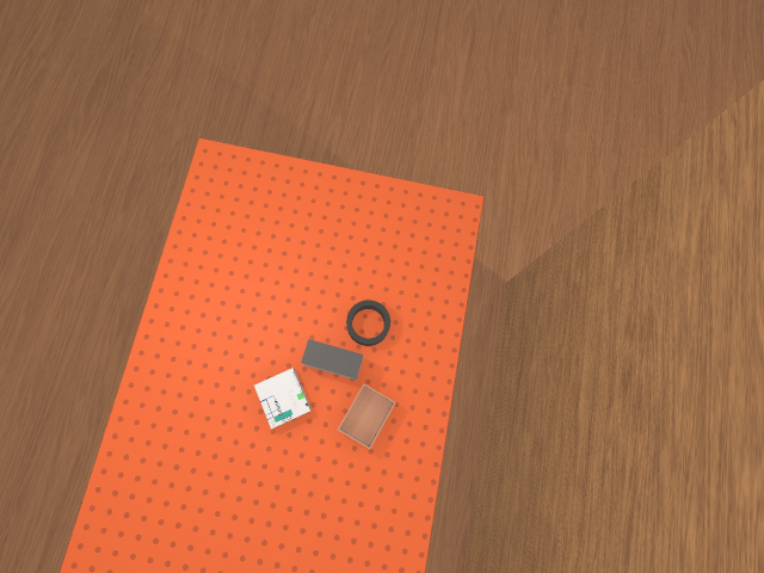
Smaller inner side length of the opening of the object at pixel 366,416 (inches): 3.0
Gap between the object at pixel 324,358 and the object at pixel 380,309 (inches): 1.1
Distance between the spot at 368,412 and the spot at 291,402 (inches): 6.8
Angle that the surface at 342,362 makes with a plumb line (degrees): 90
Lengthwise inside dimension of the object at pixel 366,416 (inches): 4.2
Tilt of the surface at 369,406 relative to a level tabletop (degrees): 0
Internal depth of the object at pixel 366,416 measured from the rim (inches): 1.7
